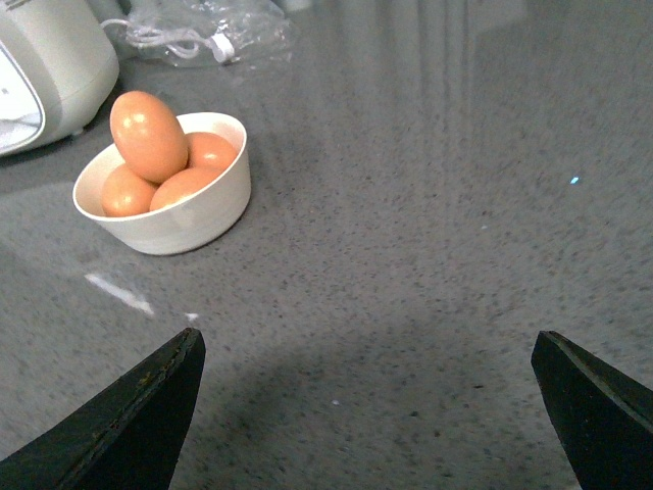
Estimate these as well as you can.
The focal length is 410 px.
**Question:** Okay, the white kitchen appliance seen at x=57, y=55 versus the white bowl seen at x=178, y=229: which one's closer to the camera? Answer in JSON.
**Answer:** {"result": "white bowl"}

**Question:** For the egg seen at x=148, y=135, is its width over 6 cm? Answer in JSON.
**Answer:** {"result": false}

